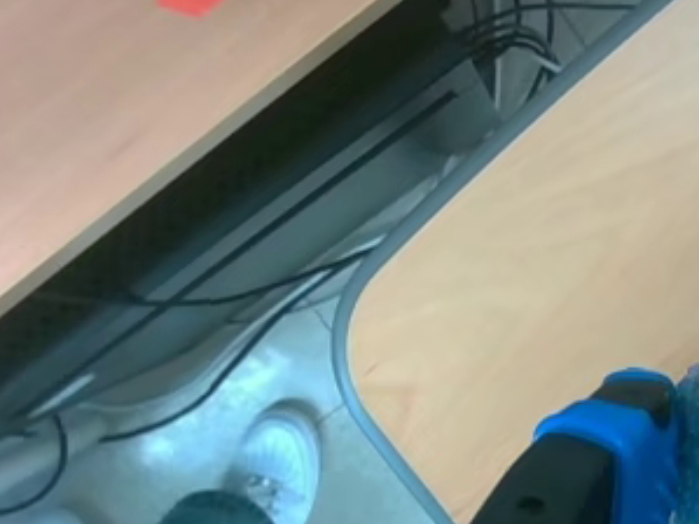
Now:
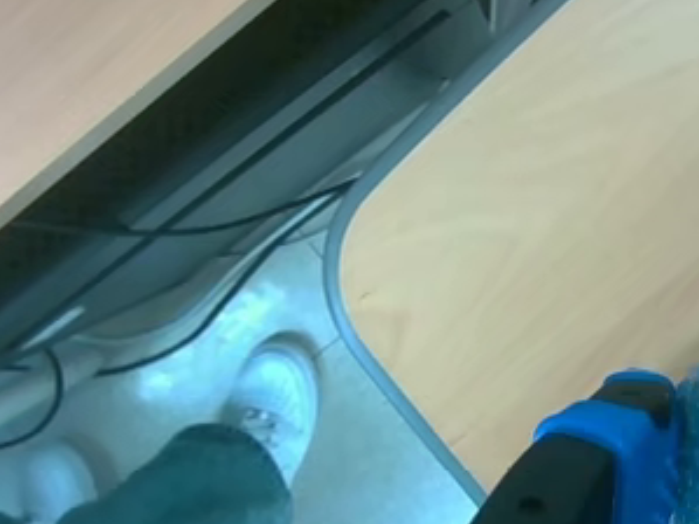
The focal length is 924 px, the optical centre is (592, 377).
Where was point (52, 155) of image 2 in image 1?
[73, 233]
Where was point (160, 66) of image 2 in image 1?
[180, 149]
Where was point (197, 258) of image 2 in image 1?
[205, 327]
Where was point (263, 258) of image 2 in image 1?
[269, 326]
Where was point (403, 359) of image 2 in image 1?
[408, 431]
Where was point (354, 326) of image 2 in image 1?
[359, 396]
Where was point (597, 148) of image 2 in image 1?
[599, 228]
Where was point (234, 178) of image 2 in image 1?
[245, 251]
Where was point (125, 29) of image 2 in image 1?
[147, 114]
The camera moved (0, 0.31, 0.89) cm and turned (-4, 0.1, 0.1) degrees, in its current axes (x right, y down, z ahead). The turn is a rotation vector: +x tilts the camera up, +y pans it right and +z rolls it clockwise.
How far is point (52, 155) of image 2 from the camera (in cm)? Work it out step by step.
In image 1: (73, 233)
Lens distortion: too large to triangulate
Depth: about 38.7 cm
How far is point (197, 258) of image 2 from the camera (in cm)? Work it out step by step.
In image 1: (205, 327)
Lens distortion: small
Corrected for the turn = (205, 327) rotated by (4, -0.1, -0.1) degrees = (201, 263)
Disparity in y = 263 - 258 = 5 px, too small to triangulate
Depth: about 97.0 cm
